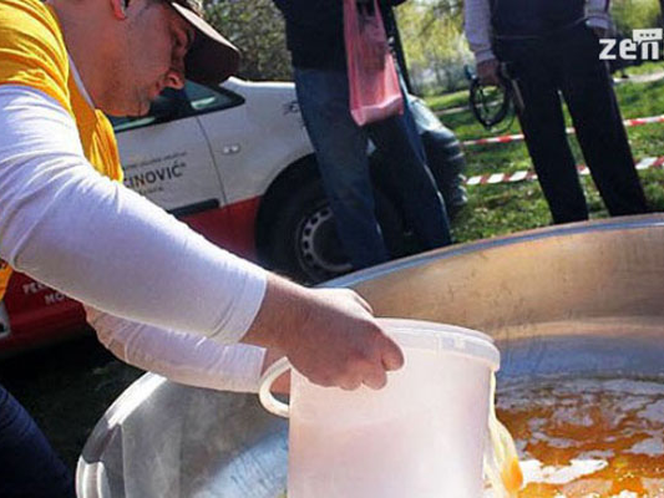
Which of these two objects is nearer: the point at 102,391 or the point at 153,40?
the point at 153,40

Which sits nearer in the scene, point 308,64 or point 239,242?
point 308,64

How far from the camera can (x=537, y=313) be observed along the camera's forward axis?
2051 millimetres

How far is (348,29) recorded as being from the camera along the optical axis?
3.17 meters

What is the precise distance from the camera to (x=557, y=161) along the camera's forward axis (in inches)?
140

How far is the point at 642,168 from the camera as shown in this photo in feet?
18.4

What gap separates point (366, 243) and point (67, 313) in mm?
1468

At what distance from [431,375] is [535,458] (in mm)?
660

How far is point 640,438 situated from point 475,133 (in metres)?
9.03

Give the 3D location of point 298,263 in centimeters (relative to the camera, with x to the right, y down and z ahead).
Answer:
(-18, 8, 433)

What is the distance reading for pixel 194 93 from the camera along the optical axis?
13.5 feet

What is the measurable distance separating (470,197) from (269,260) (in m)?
2.18

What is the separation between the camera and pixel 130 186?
12.8 ft

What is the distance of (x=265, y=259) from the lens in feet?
14.0

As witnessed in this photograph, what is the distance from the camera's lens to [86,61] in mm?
1238

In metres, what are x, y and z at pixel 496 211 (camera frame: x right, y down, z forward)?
(1.07, -0.25, 5.38)

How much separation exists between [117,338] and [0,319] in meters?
2.43

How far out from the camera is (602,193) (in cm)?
347

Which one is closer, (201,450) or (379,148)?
(201,450)

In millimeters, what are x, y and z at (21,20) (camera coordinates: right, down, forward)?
(-373, -275, 993)

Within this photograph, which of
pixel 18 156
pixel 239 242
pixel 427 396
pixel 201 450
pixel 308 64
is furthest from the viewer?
pixel 239 242

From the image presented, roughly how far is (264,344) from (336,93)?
2472 millimetres

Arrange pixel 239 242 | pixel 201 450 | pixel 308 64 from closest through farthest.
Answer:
pixel 201 450
pixel 308 64
pixel 239 242
